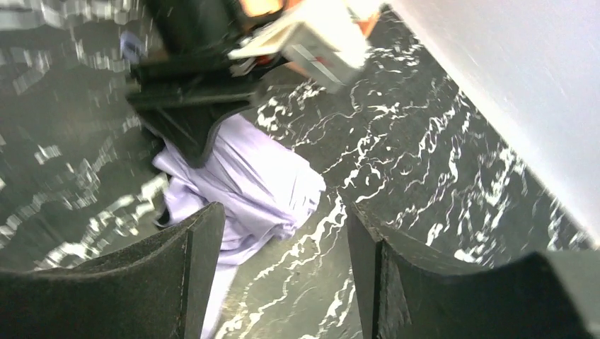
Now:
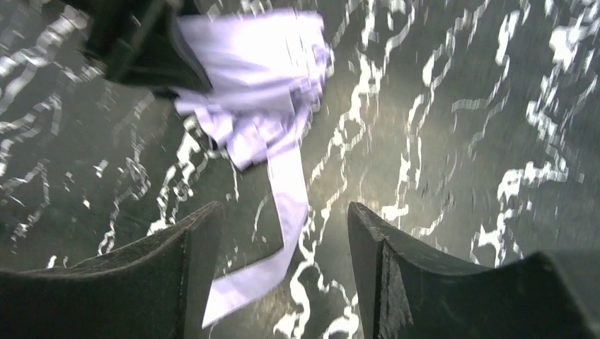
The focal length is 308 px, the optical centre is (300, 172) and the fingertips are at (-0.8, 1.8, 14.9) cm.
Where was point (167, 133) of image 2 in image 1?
[144, 162]
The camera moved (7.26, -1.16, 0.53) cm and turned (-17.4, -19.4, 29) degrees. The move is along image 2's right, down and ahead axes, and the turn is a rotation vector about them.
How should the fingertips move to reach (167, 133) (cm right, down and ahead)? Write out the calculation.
Match in image 1: (144, 162)
Lens distortion: small
Corrected for the turn = (144, 162) rotated by (17.4, 19.4, -29) degrees = (245, 122)
Shift in x = 245 − 167 = 78 px
Pixels from centre = 245 − 300 = -55 px
Depth = (focal length × move right − pixels from centre × move ahead) / shift = (308 × 7.26 − (-55) × 0.53) / 78 = (2236.08 − (-29.15)) / 78 = 2265.23 / 78 = 29.0 cm
Right of the camera = (x − centre x) × depth / focal length = (167 − 300) × 29.0 / 308 = -12.5 cm
Down from the camera = (y − centre y) × depth / focal length = (133 − 172) × 29.0 / 308 = -3.7 cm
From the fingertips = (right, down, depth) − fingertips = (-12.5, -3.7, 29.0) − (-0.8, 1.8, 14.9) = (-11.7, -5.5, 14.1) cm
Is that point where the fingertips would close? no
